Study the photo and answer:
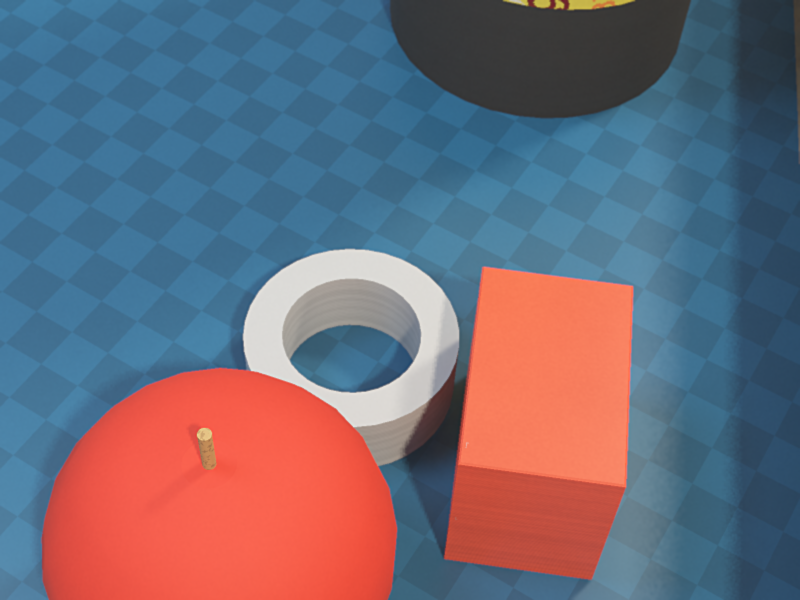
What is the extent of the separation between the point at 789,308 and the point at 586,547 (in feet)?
0.32

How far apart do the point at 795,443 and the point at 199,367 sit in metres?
0.14

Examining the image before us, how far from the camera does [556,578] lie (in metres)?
0.28

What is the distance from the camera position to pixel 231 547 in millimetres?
222

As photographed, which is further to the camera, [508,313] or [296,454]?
[508,313]

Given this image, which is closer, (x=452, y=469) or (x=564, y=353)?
(x=564, y=353)

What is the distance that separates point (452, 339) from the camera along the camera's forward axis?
0.30 m

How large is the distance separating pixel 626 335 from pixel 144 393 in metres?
0.10

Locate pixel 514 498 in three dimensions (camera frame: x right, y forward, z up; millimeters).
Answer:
(23, 260, -40)

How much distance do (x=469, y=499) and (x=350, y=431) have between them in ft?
0.10

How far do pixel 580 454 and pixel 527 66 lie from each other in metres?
0.14

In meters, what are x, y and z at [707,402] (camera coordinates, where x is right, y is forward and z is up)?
(0.074, 0.314, -0.025)

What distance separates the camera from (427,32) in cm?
36.3

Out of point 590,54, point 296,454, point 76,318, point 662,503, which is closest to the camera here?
point 296,454

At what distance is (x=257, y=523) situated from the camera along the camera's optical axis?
22.4 centimetres

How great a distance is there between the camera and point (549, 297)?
0.908 feet

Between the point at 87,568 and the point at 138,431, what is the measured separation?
2.5 cm

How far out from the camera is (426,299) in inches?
12.02

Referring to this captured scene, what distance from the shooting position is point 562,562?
28.0cm

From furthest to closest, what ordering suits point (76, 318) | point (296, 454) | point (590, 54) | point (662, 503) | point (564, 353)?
point (590, 54)
point (76, 318)
point (662, 503)
point (564, 353)
point (296, 454)

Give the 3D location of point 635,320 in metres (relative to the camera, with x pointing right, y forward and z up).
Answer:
(0.059, 0.328, -0.005)

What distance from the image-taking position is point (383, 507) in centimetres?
24.4

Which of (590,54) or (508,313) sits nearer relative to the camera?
(508,313)
